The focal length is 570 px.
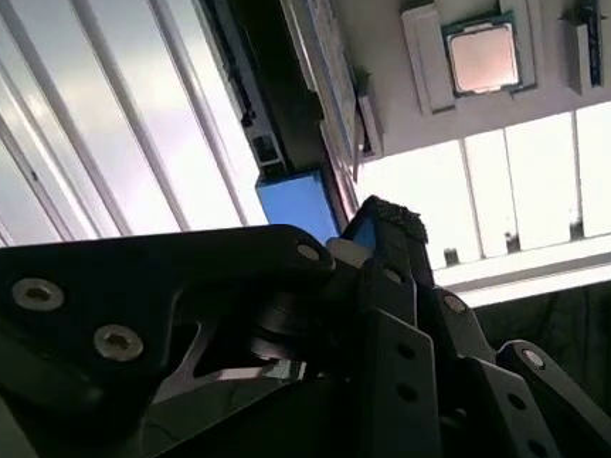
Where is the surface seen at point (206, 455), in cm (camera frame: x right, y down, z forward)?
(-1.2, 2.8, 6.9)

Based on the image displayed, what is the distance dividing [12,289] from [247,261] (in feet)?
0.127

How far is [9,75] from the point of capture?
33.4 centimetres

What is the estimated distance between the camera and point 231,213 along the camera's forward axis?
0.362 metres

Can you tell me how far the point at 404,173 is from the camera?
33.8 centimetres

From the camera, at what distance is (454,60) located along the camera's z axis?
28.8 centimetres

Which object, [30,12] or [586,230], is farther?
[586,230]

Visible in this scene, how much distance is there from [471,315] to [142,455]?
0.079 metres

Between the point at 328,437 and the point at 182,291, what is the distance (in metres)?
0.031

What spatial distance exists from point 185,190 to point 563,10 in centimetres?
23.4

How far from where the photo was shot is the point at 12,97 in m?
0.340

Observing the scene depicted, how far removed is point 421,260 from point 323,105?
5.7cm

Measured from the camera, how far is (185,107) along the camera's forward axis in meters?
0.332

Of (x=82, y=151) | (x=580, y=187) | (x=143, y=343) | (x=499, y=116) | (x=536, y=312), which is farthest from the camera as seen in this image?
(x=536, y=312)

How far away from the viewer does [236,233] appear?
107mm

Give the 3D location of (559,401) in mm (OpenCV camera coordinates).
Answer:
(48, 33, 102)

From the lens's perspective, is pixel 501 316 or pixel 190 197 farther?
pixel 501 316

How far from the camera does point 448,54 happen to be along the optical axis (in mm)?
290

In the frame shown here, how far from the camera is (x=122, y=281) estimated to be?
8.4cm

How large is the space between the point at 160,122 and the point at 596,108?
9.77 inches

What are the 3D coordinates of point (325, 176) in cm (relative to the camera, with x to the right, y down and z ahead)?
(0.6, -1.6, 17.2)

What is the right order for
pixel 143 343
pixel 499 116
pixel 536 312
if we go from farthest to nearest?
pixel 536 312
pixel 499 116
pixel 143 343

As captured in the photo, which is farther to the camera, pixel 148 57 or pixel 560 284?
pixel 560 284
